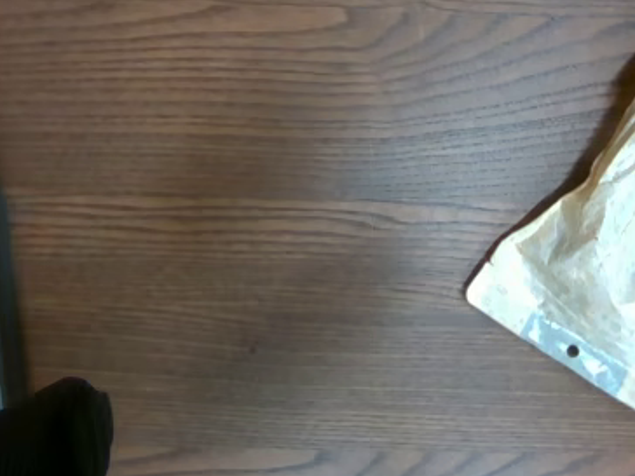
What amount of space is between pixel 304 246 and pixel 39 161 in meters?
0.177

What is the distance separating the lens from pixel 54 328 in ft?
1.252

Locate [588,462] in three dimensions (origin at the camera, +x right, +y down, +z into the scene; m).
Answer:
(0.179, 0.149, 0.363)

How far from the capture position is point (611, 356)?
337 millimetres

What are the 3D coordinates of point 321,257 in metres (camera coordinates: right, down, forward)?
(0.003, 0.012, 0.365)

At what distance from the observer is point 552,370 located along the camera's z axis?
36.0 centimetres

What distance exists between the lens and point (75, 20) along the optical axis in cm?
36.6

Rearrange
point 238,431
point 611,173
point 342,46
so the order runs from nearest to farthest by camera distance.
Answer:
point 611,173 < point 342,46 < point 238,431

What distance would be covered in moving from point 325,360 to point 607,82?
0.255m

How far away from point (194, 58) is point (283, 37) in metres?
0.058

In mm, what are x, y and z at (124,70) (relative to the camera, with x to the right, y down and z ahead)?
(-121, -106, 366)

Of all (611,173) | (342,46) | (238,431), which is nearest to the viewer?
(611,173)

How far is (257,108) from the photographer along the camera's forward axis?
0.361m

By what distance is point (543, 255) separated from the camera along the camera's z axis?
0.336 meters

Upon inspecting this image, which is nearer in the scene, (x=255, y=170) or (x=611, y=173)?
(x=611, y=173)

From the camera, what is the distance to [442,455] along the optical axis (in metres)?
0.369

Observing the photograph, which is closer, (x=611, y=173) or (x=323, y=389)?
(x=611, y=173)

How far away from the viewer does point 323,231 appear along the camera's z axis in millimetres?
364

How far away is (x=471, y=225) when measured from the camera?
357mm

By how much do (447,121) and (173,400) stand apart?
251 mm

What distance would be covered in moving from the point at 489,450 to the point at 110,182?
0.982 feet

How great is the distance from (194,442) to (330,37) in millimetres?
274
